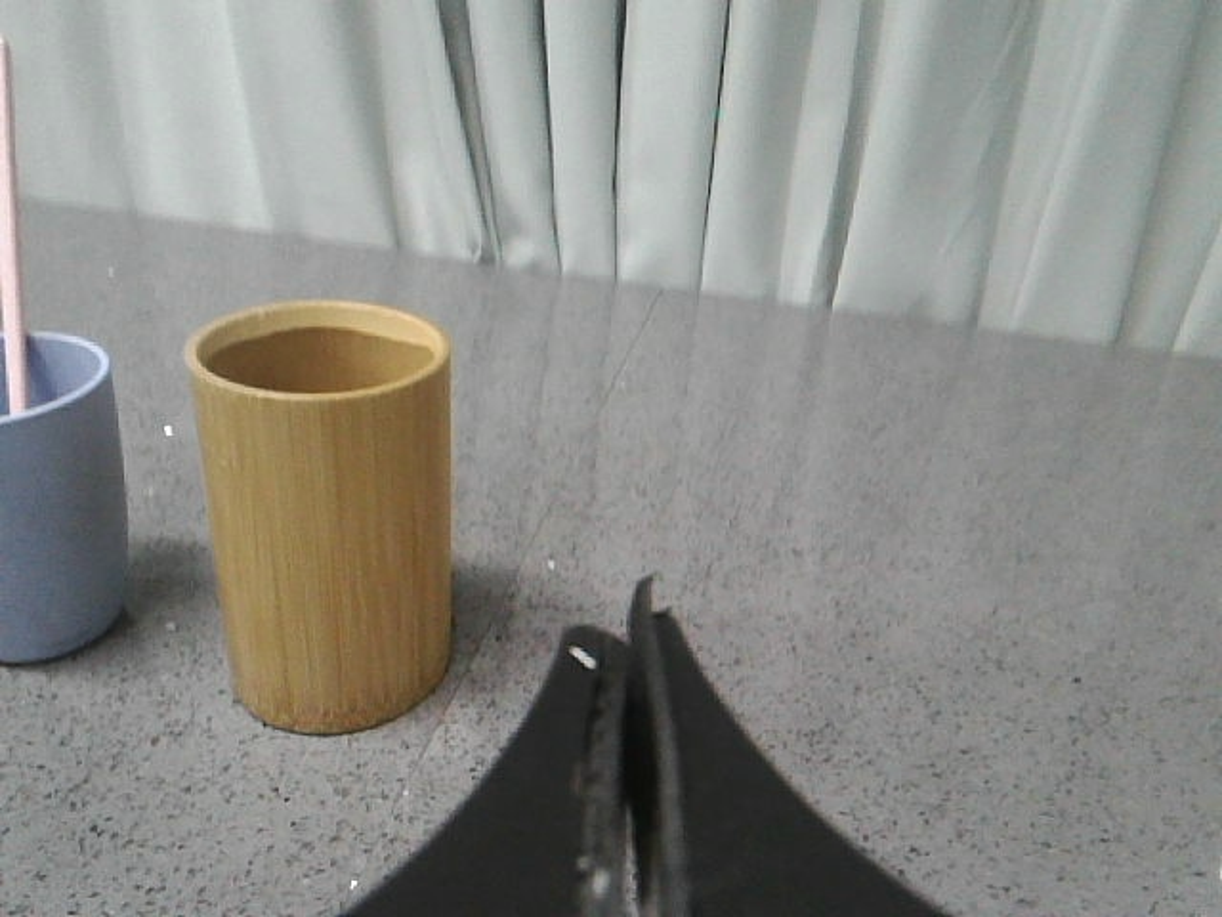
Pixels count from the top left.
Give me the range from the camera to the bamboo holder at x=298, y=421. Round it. 28 cm.
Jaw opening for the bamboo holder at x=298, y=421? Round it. 8 cm.
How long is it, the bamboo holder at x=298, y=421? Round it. 15 cm.
